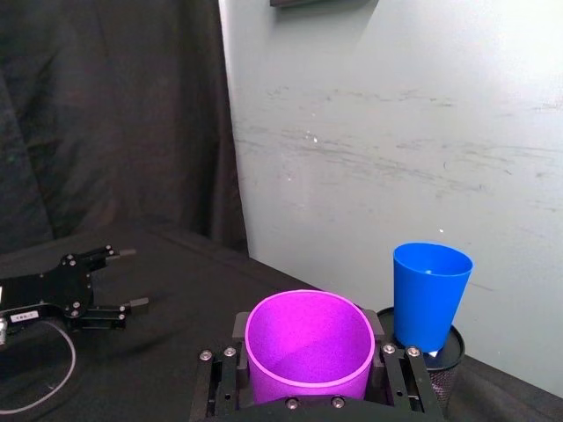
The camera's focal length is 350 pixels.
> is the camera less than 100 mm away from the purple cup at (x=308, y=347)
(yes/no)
no
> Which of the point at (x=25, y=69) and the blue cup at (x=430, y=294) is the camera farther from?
Of the pair the point at (x=25, y=69) and the blue cup at (x=430, y=294), the one farther out is the point at (x=25, y=69).
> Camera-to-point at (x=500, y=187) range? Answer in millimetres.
Seen from the camera, the point at (x=500, y=187) lies at a depth of 587 mm.
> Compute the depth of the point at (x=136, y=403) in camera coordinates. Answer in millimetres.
The distance between the lens and the point at (x=136, y=403) is 362 mm.
